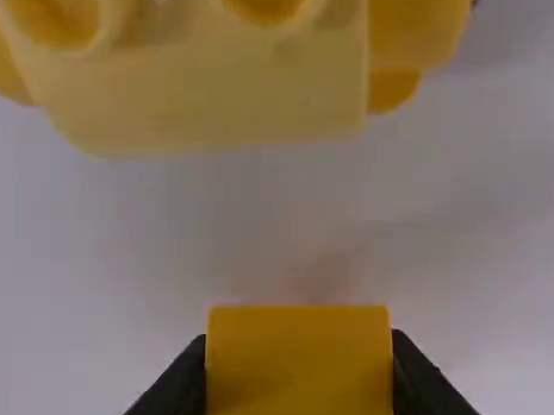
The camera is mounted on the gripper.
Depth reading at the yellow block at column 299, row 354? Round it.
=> roughly 8 centimeters
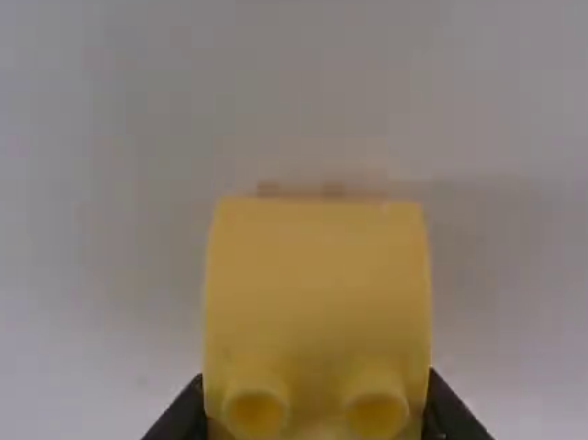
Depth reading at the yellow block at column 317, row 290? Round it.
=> roughly 7 centimeters
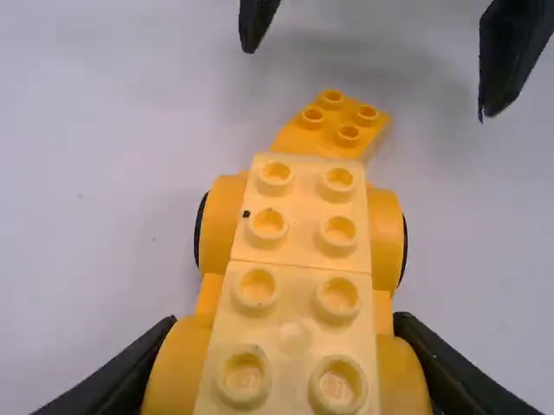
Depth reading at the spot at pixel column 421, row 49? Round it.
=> roughly 22 centimeters
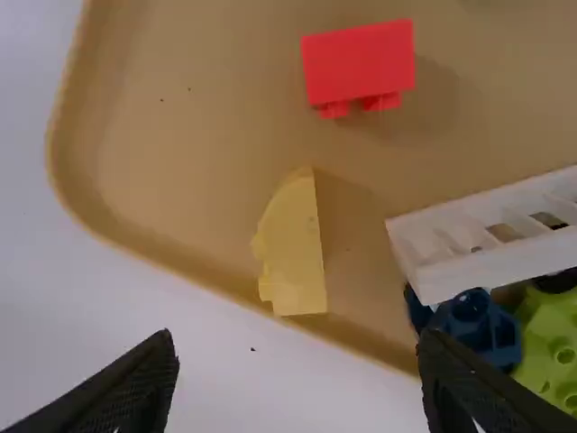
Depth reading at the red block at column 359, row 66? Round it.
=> roughly 11 centimeters
